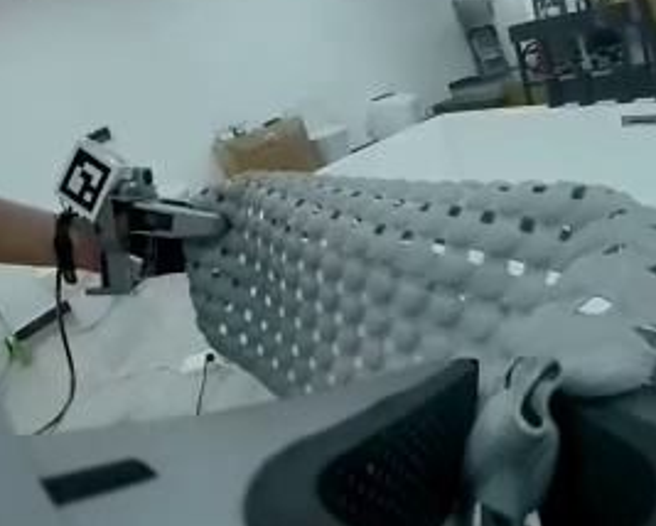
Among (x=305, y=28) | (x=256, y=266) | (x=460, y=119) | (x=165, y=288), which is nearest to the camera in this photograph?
(x=256, y=266)

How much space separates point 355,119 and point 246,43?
4.059 ft

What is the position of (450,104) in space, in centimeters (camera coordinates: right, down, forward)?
(121.1, -168.4, 358.8)

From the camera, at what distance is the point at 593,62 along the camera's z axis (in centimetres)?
207.0

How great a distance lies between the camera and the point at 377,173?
1080 millimetres

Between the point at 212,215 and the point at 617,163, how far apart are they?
2.630 ft

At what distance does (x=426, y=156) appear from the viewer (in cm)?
112.4

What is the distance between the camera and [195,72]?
10.078ft

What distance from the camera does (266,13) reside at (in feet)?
10.134

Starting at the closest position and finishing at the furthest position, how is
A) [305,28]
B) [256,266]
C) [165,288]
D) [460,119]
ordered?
1. [256,266]
2. [460,119]
3. [165,288]
4. [305,28]

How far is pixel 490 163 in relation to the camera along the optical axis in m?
0.991

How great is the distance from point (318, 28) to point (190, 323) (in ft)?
9.235

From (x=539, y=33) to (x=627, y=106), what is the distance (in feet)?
7.034

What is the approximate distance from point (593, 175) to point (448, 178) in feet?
1.629

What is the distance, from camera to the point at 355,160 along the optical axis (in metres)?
1.073

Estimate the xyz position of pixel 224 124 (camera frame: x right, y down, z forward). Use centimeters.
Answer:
(-93.7, -113.1, 326.5)

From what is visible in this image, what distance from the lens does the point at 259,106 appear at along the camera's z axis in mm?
3313

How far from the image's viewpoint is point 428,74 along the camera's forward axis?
3766 millimetres

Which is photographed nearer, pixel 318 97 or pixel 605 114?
pixel 605 114

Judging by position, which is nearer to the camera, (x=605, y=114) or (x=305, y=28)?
(x=605, y=114)

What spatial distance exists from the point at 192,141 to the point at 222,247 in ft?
10.227

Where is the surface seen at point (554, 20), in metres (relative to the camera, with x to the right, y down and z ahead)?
(1.445, -1.701, 1.891)
